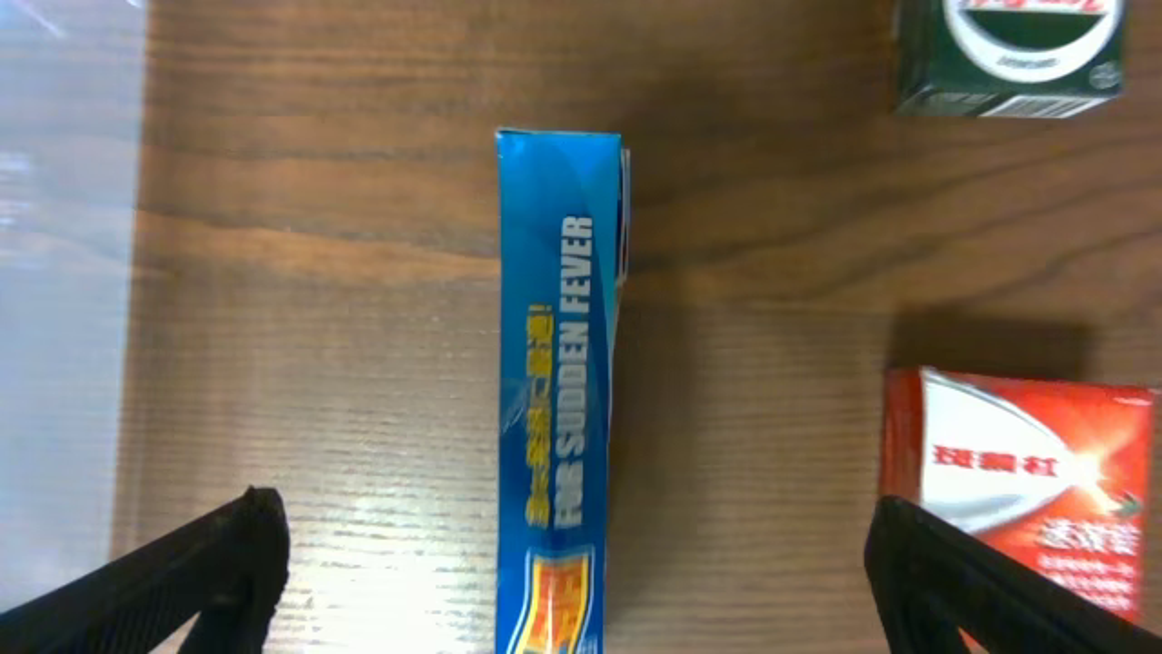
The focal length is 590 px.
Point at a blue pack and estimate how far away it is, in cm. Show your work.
Pixel: (563, 169)
Edges: (501, 392), (611, 392)
Size in pixels = 611 - 501 = 110 px
True size ≈ 2.1 cm
Depth = focal length · true size / size in pixels = 590 · 2.1 / 110 = 11.3 cm
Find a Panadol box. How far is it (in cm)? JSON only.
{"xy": [1003, 57], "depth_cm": 18.8}
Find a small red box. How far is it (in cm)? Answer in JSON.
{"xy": [1014, 453], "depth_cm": 17.9}
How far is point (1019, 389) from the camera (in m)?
0.181
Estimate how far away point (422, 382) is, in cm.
21.6
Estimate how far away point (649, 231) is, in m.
0.215
